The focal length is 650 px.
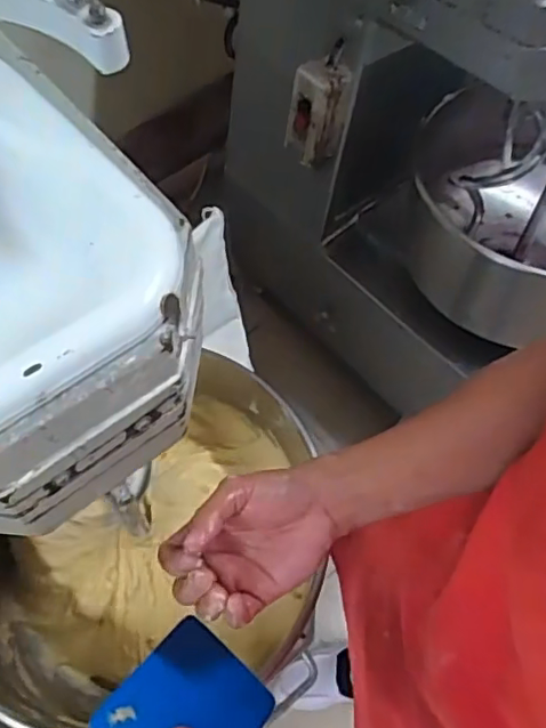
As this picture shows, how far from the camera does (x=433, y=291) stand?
112.1 centimetres

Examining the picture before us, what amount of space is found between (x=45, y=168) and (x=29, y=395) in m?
0.190

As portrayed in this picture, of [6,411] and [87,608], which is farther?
[87,608]

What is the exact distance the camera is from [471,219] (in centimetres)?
126.4

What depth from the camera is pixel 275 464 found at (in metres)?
0.965

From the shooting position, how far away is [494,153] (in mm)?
1247

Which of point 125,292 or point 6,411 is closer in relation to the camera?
point 6,411

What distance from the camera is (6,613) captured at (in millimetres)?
874

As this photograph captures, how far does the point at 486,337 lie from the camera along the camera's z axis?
3.638ft

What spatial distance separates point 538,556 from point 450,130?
3.417 feet

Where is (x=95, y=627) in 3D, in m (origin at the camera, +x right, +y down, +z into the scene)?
(-0.234, 0.346, 0.844)

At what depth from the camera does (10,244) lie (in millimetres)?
481

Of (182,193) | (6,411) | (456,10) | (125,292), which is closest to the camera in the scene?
(6,411)

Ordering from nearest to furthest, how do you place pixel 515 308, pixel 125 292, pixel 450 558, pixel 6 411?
pixel 6 411, pixel 125 292, pixel 450 558, pixel 515 308

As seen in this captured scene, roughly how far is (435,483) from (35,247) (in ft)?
1.135

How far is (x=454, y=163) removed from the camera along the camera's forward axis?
1.261 meters

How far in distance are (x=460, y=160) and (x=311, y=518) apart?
0.999 meters

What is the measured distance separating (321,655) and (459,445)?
1.016 meters

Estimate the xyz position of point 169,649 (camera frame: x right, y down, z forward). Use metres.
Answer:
(-0.077, 0.213, 0.479)

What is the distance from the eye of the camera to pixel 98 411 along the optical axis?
46.1 cm

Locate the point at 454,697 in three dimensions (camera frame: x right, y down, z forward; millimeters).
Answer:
(124, 229, 448)

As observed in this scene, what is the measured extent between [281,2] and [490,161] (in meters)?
0.492

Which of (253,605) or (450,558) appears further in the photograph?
(450,558)
